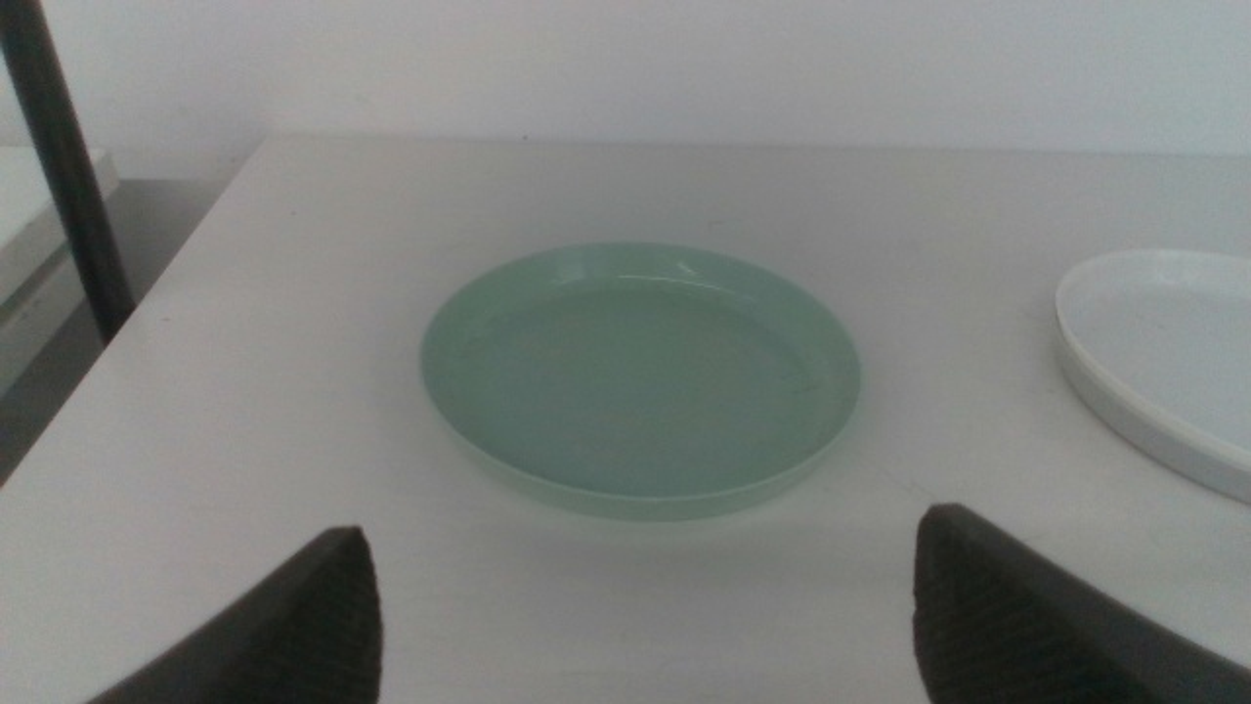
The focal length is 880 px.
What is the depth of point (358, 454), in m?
0.34
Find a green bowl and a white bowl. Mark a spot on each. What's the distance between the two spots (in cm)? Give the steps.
Green bowl: pixel (644, 378), depth ≈ 38.0 cm
White bowl: pixel (1171, 362), depth ≈ 40.4 cm
Offset in the image plane ≈ 24.0 cm
Depth offset = 40.4 - 38.0 = 2.4 cm
Straight-line distance = √(offset in the image plane² + depth offset²) = √(24.0² + 2.4²) = 24.1 cm
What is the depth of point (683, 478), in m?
0.33
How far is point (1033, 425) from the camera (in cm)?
36.6
